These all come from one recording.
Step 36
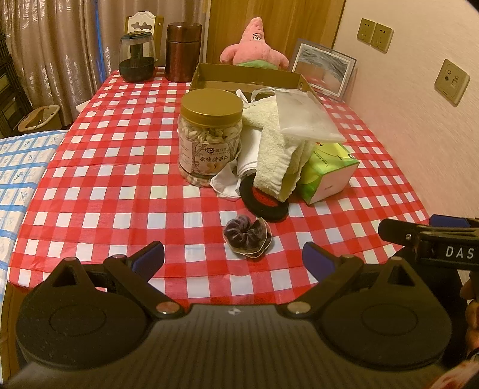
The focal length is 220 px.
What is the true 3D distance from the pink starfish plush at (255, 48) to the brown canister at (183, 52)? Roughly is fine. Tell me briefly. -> My estimate is 22 centimetres.
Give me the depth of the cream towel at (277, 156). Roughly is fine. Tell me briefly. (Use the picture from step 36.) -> Approximately 31 centimetres.
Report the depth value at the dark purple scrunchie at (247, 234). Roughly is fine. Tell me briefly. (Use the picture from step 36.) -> The dark purple scrunchie at (247, 234) sits about 28 centimetres away.
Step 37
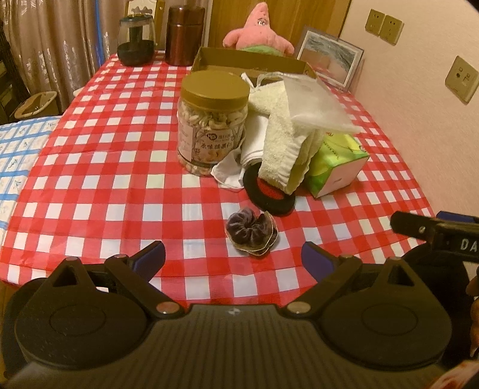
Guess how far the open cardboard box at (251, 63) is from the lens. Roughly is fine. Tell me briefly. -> Somewhere near 60 centimetres.
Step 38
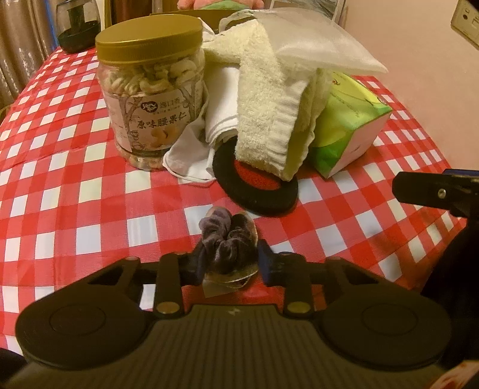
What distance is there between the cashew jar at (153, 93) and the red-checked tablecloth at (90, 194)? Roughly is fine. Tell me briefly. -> Straight line: 12 centimetres.
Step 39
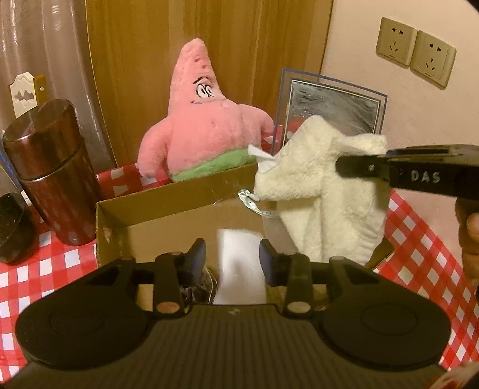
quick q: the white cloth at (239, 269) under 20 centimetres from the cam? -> no
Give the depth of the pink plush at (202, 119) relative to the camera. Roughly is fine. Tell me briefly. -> Looks like 28 centimetres.
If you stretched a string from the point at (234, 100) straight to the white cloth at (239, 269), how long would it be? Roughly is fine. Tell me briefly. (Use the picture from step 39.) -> Close to 33 centimetres.
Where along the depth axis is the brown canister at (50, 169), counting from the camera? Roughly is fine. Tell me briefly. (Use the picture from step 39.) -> 19 centimetres.
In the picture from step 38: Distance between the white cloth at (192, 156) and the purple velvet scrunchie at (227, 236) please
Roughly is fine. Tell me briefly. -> Around 10 centimetres, point to point.
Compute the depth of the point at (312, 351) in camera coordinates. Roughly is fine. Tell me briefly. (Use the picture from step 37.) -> Maybe 4 centimetres.
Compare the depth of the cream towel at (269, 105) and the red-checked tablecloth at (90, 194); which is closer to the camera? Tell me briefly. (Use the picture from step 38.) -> Should be the cream towel.
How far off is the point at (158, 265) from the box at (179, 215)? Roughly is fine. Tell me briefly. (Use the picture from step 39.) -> Estimated: 24 centimetres.
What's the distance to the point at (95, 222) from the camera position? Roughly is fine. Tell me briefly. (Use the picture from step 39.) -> About 28 centimetres from the camera.
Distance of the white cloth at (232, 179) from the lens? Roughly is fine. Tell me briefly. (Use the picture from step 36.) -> Estimated at 37 centimetres.
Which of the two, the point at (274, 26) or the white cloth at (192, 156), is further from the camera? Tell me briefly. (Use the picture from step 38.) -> Probably the white cloth at (192, 156).
